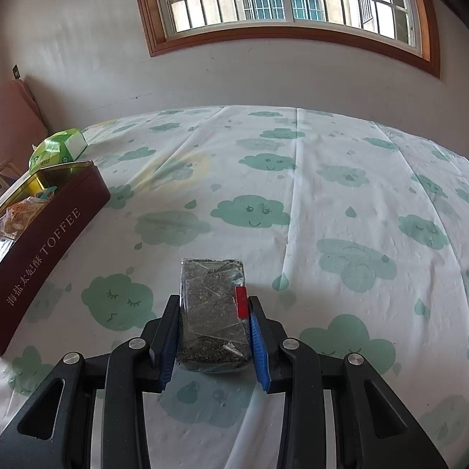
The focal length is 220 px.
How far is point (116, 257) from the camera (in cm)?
18.0
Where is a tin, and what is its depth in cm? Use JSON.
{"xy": [42, 259], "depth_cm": 17.0}
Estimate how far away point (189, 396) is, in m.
0.102
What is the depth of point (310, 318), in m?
0.121
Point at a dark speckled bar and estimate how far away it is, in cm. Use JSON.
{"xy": [212, 289], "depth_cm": 11.5}
